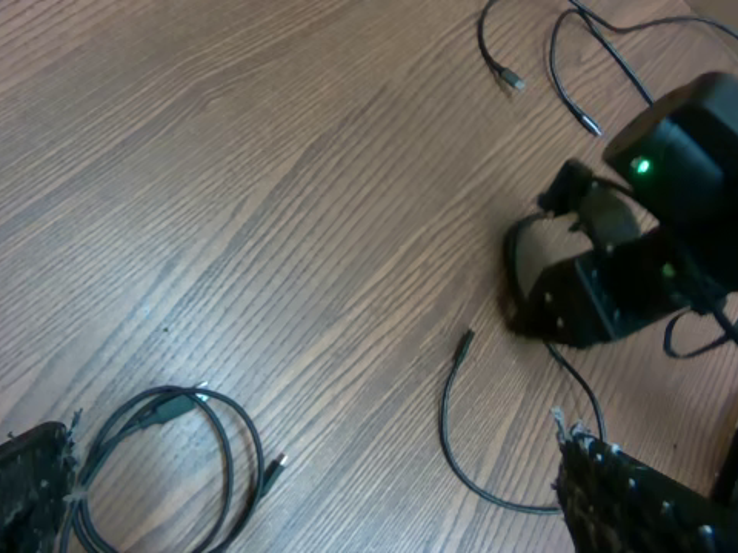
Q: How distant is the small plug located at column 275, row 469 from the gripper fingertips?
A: around 27.5cm
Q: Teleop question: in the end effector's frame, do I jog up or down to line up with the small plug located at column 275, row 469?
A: down
